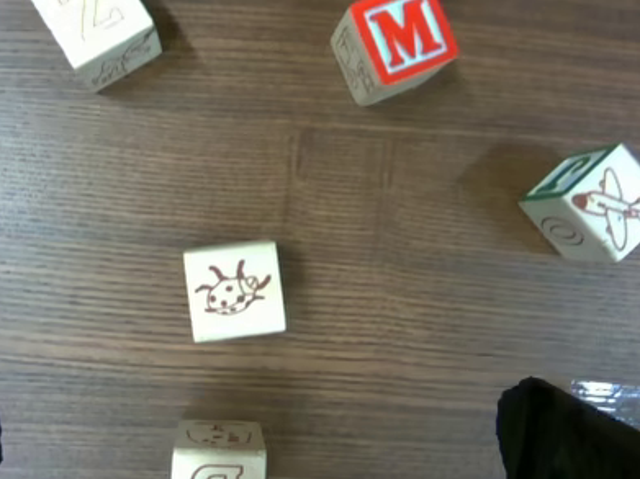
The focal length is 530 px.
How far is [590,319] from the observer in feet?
0.74

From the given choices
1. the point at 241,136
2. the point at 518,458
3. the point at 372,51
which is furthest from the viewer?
the point at 241,136

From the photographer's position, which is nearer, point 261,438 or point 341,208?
point 261,438

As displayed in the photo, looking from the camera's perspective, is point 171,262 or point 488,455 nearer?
point 171,262

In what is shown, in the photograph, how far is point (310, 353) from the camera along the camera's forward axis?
8.11 inches

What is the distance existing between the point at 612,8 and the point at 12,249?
0.844 ft

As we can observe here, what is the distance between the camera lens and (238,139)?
202mm

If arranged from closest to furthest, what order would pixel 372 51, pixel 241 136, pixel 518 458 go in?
pixel 518 458, pixel 372 51, pixel 241 136

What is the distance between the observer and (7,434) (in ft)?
0.61

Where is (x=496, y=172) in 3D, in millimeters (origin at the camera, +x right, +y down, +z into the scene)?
(69, -27, 220)

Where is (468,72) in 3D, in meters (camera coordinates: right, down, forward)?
(0.059, -0.067, 0.218)

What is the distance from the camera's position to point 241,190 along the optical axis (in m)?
0.20

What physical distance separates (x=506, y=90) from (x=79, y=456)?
0.22 m

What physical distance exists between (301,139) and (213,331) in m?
0.08

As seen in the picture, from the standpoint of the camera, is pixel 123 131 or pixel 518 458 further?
pixel 123 131

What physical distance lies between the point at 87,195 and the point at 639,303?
0.22 m

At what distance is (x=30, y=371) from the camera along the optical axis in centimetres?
18.6

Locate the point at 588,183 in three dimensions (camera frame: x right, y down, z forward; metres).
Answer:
(0.091, -0.019, 0.193)

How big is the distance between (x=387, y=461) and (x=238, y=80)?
15.8 centimetres

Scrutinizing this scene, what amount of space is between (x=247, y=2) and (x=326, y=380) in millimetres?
150

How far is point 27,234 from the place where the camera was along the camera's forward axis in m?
0.19

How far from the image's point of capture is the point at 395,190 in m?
0.21

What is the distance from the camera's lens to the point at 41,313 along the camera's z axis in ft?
0.61
